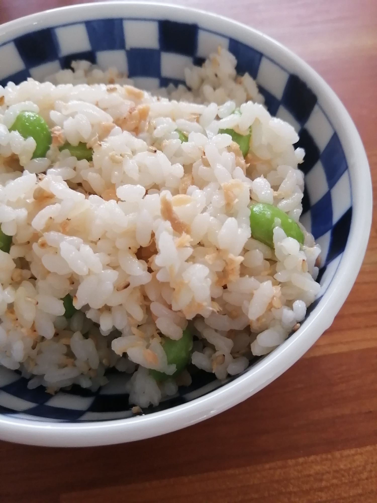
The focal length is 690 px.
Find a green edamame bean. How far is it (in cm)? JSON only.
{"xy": [268, 224], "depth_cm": 15.8}
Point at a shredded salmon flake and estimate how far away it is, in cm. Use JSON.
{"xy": [173, 217], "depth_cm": 15.4}
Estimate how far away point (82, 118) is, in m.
0.171
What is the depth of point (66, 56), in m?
0.204
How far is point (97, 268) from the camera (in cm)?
15.3
